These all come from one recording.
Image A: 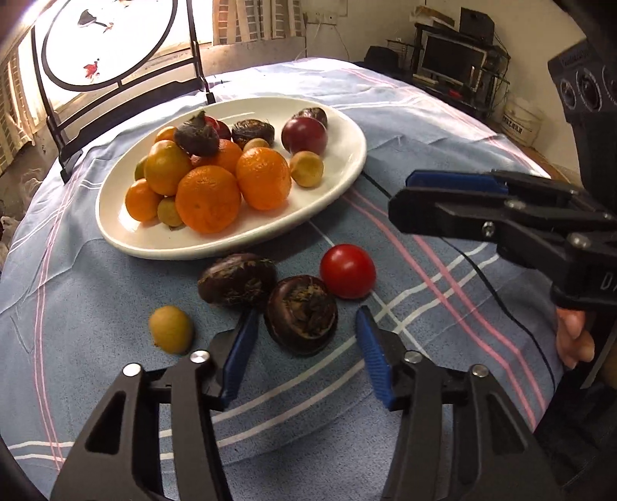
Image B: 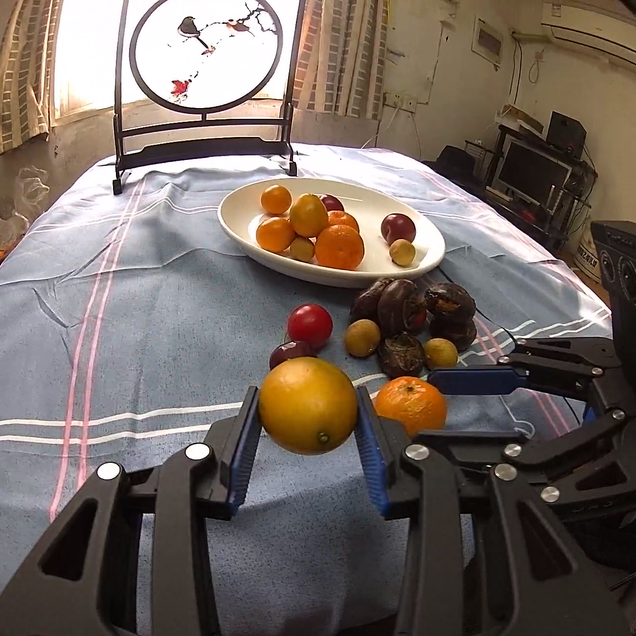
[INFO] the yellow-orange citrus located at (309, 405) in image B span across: 35 mm.
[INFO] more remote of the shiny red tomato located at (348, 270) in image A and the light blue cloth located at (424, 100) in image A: The light blue cloth.
